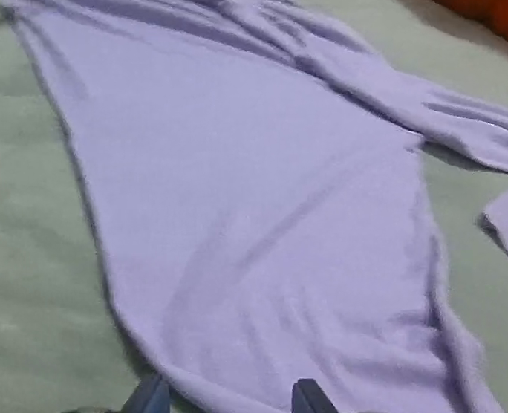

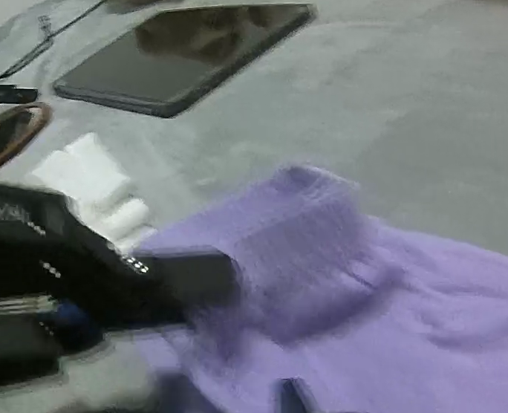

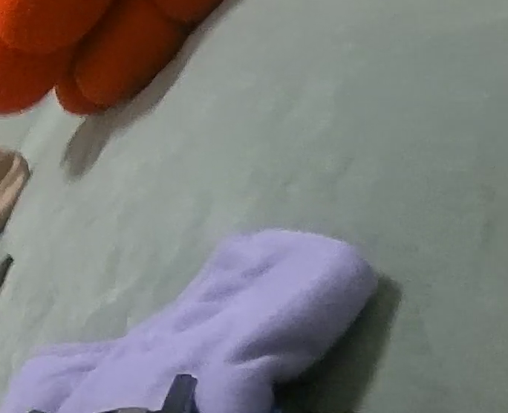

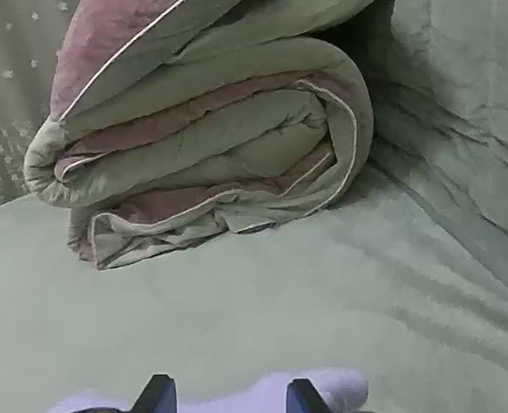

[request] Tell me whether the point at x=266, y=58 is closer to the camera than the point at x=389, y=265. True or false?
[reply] False
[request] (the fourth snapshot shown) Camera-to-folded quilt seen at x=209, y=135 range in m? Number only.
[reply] 0.746
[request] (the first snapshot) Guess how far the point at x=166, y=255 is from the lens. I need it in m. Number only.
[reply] 0.221
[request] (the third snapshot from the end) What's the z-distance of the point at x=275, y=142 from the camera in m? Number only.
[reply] 0.303
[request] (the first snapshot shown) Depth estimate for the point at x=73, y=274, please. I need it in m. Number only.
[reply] 0.204
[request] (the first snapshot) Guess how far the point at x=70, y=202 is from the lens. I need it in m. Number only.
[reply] 0.229
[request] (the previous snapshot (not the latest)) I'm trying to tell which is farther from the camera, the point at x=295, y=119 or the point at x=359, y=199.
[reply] point at x=295, y=119
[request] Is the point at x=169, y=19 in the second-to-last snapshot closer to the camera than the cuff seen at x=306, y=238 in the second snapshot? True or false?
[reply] False
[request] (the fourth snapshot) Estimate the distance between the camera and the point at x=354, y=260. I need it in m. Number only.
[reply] 0.610
